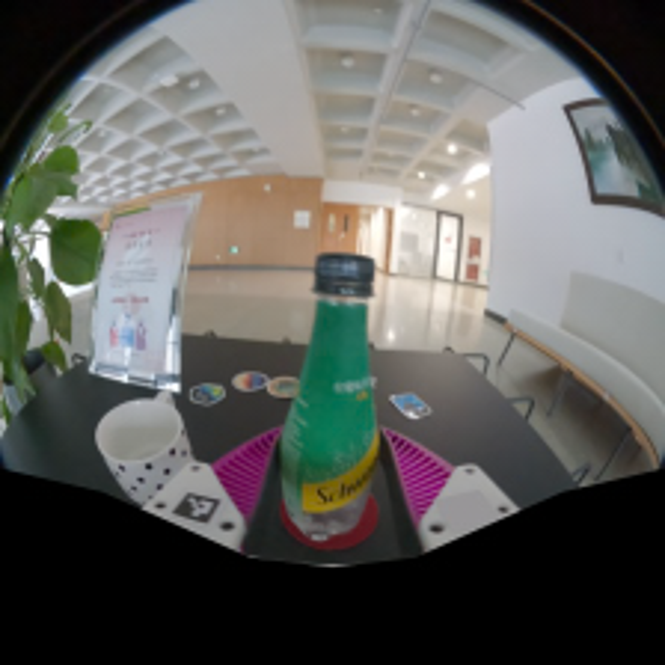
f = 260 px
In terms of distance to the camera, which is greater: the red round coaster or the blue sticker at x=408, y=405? The blue sticker
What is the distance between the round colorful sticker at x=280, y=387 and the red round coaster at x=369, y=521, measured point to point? Around 266 millimetres
